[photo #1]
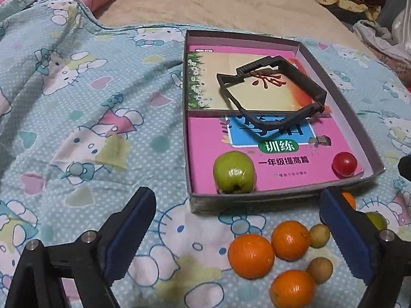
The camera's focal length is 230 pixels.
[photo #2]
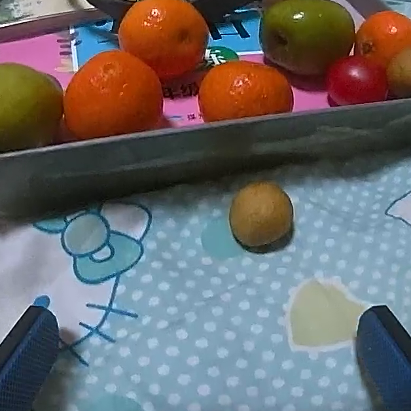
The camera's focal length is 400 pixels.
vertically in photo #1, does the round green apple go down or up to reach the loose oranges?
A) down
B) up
A

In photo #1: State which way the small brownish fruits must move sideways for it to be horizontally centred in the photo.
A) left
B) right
A

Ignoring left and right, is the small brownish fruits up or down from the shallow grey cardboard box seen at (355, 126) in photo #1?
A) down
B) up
A

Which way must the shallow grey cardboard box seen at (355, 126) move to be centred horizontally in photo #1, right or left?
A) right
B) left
B

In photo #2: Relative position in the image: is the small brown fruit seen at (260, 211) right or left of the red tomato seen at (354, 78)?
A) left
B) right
A

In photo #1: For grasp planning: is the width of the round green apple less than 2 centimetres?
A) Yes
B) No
B

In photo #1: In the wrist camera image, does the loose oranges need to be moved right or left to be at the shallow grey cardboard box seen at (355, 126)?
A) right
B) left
A

